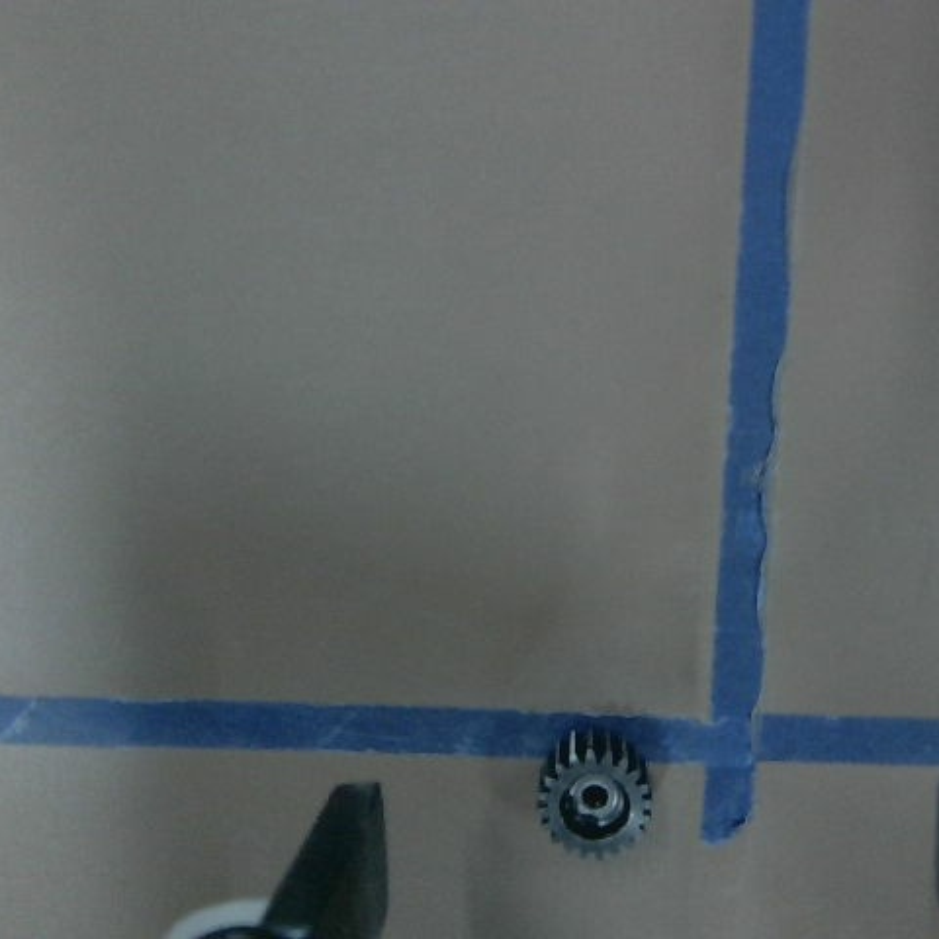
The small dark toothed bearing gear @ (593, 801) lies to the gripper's left.
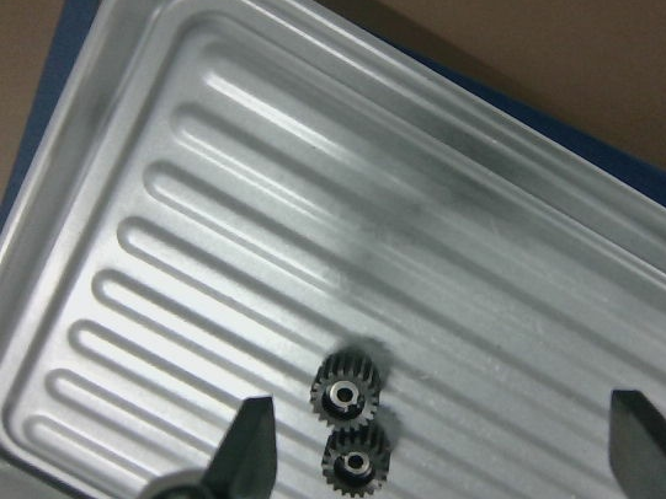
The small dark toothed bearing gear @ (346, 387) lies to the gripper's left.
